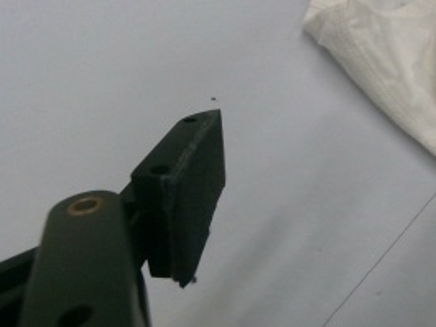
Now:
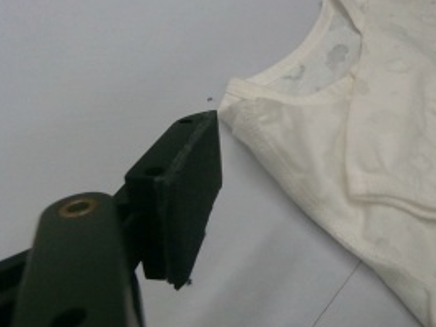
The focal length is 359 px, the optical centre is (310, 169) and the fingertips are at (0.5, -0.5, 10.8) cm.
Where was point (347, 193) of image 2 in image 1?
out of view
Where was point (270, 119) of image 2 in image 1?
[360, 23]
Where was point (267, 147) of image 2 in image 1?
[357, 52]
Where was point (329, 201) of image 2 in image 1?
[422, 109]
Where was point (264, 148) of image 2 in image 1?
[353, 54]
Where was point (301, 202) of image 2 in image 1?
[393, 111]
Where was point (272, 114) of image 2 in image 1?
[362, 19]
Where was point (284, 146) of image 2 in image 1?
[374, 50]
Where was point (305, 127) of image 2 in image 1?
[393, 38]
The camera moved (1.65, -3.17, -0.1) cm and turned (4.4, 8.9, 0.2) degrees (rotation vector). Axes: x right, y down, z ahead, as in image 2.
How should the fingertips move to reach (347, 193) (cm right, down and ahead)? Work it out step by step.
Same point in image 1: out of view, so can't triangulate
Depth by eye ≈ 18.6 cm
Right of the camera = (x - centre x) * depth / focal length = (347 - 310) * 18.6 / 359 = 1.9 cm
Down from the camera = (y - centre y) * depth / focal length = (193 - 169) * 18.6 / 359 = 1.2 cm
From the fingertips = (right, down, depth) - fingertips = (1.9, 1.2, 18.6) - (0.5, -0.5, 10.8) = (1.4, 1.7, 7.8) cm
Between the fingers? no
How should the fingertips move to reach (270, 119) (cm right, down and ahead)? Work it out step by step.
Same point in image 1: (360, 23)
Lens distortion: small
Corrected for the turn = (360, 23) rotated by (-4.4, -8.9, -0.2) degrees = (303, 55)
Disparity in y = 55 - 119 = -64 px
Pixels from centre = 55 - 169 = -114 px
Depth = (focal length * move down - pixels from centre * move ahead) / disparity = (359 * (-3.17) - (-114) * (-0.1)) / (-64) = (-1138.03 - 11.4) / (-64) = -1149.43 / (-64) = 18.0 cm
Right of the camera = (x - centre x) * depth / focal length = (270 - 310) * 18.0 / 359 = -2.0 cm
Down from the camera = (y - centre y) * depth / focal length = (119 - 169) * 18.0 / 359 = -2.5 cm
From the fingertips = (right, down, depth) - fingertips = (-2.0, -2.5, 18.0) - (0.5, -0.5, 10.8) = (-2.5, -2.0, 7.2) cm
Between the fingers? no
